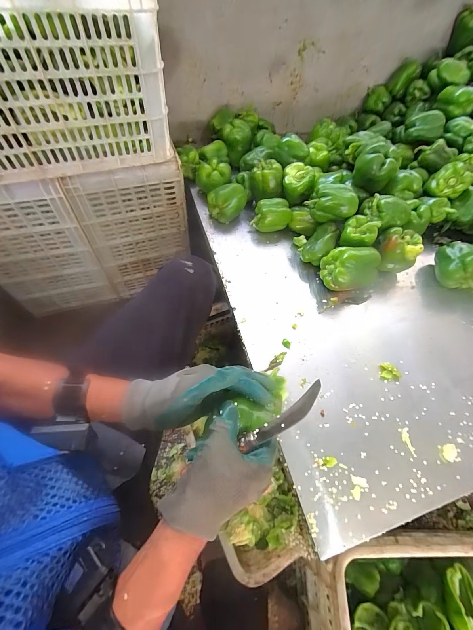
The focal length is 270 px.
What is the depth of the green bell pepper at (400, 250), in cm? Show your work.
Edges: (377, 249), (423, 249)
True size ≈ 11.2 cm
Size in the image = 423 - 377 = 46 px
Depth = focal length * true size / size in the image = 270 * 11.2 / 46 = 65.7 cm
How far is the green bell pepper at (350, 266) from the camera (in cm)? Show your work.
Edges: (319, 269), (379, 269)
True size ≈ 13.5 cm
Size in the image = 379 - 319 = 60 px
Depth = focal length * true size / size in the image = 270 * 13.5 / 60 = 60.8 cm
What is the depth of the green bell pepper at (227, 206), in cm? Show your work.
Edges: (227, 183), (227, 224)
True size ≈ 10.8 cm
Size in the image = 224 - 183 = 41 px
Depth = focal length * true size / size in the image = 270 * 10.8 / 41 = 71.1 cm
